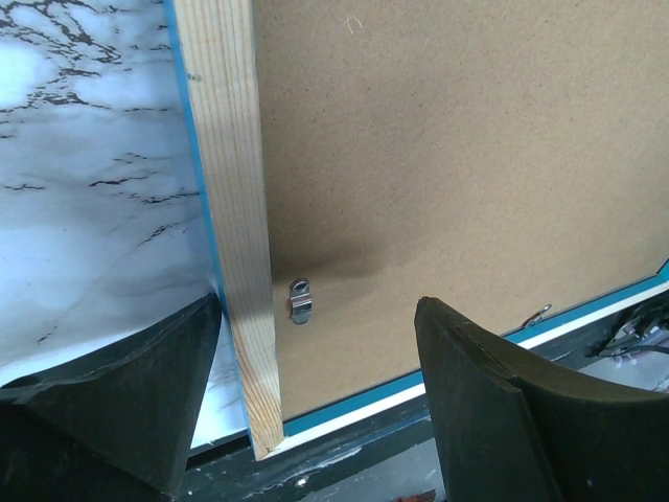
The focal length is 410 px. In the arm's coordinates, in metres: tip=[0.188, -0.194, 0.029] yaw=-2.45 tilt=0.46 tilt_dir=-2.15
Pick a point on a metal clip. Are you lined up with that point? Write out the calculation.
Metal clip: at (300, 298)
Going straight down, the gripper lands at: (301, 276)
Offset right in the picture ~ -0.002 m
Offset up in the picture ~ -0.012 m
Picture right, in the arm's axes = (cos(yaw), sin(yaw)) = (cos(-2.45), sin(-2.45)) = (-0.770, -0.638)
Picture up, in the arm's axes = (-sin(yaw), cos(yaw)) = (0.638, -0.770)
Move = offset right * picture right + offset up * picture up = -0.002 * (-0.770, -0.638) + (-0.012) * (0.638, -0.770) = (-0.006, 0.011) m
Goal = tip + move = (0.188, -0.194) + (-0.006, 0.011) = (0.182, -0.183) m
Distance to move = sqrt((-0.006)**2 + 0.011**2) = 0.013 m
Lined up (within 0.02 m)? 0.013 < 0.02, so yes
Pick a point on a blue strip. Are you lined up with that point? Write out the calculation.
Blue strip: at (384, 391)
Going straight down, the gripper lands at: (301, 276)
Offset right in the picture ~ 0.045 m
Offset up in the picture ~ -0.119 m
Picture right, in the arm's axes = (cos(yaw), sin(yaw)) = (cos(-2.45), sin(-2.45)) = (-0.770, -0.638)
Picture up, in the arm's axes = (-sin(yaw), cos(yaw)) = (0.638, -0.770)
Move = offset right * picture right + offset up * picture up = 0.045 * (-0.770, -0.638) + (-0.119) * (0.638, -0.770) = (-0.111, 0.063) m
Goal = tip + move = (0.188, -0.194) + (-0.111, 0.063) = (0.077, -0.131) m
Distance to move = sqrt((-0.111)**2 + 0.063**2) = 0.128 m
Lined up (within 0.02 m)? 0.128 >= 0.02, so no
